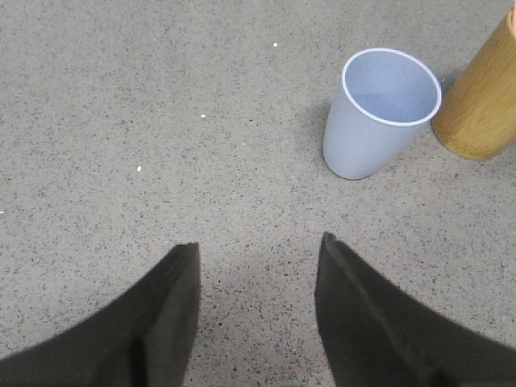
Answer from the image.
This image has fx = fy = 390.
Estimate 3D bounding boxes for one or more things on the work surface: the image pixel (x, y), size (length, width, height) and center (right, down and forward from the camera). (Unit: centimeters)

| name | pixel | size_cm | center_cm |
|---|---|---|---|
| light blue cup | [384, 97] | [7.7, 7.5, 10.7] | [9.7, -5.8, 34.8] |

